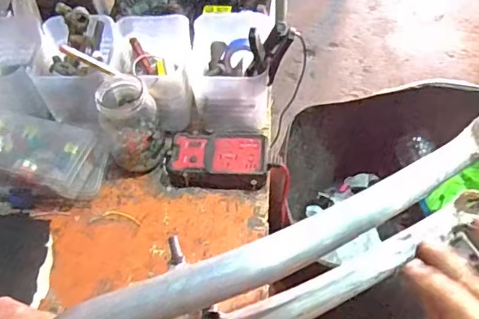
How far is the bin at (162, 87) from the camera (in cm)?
59.2
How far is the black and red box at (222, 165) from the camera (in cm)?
55.4
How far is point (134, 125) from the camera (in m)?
0.518
